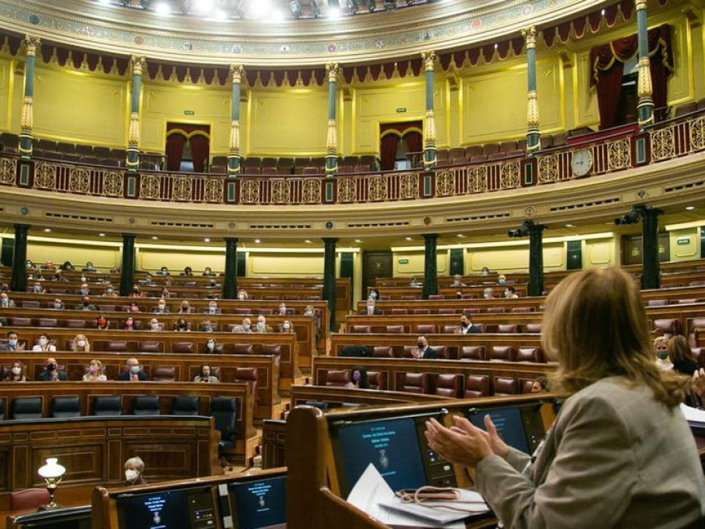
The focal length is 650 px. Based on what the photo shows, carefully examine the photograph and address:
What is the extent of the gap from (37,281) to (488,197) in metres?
9.66

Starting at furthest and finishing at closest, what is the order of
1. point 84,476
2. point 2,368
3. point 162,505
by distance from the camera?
point 2,368 > point 84,476 > point 162,505

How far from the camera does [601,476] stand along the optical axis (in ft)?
3.80

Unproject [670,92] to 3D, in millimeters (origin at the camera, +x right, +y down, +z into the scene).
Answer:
(6888, -3733, 14406)

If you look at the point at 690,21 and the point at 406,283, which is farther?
the point at 406,283

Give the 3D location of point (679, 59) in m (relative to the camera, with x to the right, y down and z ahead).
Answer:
(6.98, -4.39, 14.23)

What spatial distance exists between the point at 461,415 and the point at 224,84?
1706 cm

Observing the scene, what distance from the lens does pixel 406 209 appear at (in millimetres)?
14716

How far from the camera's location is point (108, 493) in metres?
2.36

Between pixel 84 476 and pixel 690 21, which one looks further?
pixel 690 21

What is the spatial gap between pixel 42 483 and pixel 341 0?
13183 mm

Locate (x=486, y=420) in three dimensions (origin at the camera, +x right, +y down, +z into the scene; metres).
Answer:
(0.31, 0.36, 1.53)

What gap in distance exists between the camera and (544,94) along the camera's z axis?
16.4 meters

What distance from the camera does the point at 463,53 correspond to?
51.8 feet

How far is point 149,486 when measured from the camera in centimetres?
234

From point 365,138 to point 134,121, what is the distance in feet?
20.4

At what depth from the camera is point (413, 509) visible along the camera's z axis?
1.56 m

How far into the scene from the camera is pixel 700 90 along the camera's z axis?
45.4ft

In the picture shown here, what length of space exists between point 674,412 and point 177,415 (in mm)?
6644

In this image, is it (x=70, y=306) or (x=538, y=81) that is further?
(x=538, y=81)

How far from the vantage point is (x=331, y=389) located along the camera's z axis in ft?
25.7

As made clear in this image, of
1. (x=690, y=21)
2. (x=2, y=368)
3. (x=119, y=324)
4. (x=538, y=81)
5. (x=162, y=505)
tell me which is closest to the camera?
(x=162, y=505)

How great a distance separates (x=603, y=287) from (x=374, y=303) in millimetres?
11548
